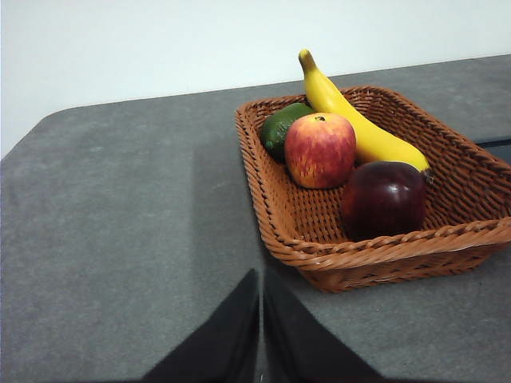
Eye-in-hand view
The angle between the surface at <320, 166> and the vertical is 5°.
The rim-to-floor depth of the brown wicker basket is 5.4 cm.
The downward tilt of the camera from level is 33°.
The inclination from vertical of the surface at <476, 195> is 24°.
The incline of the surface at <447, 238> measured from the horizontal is 26°.
